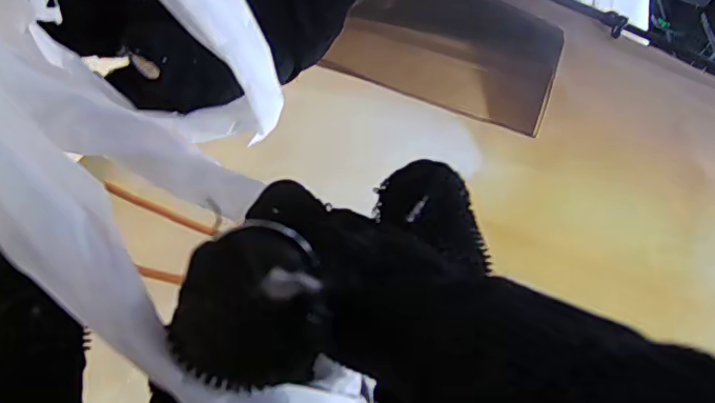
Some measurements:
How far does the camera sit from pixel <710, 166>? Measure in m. 0.720 m
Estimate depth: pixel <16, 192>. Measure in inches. 3.4 in
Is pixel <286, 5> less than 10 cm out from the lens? no
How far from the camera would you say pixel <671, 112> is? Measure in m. 0.776 m
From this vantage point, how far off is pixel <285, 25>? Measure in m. 0.211 m
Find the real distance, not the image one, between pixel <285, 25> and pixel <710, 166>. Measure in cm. 67.7 cm
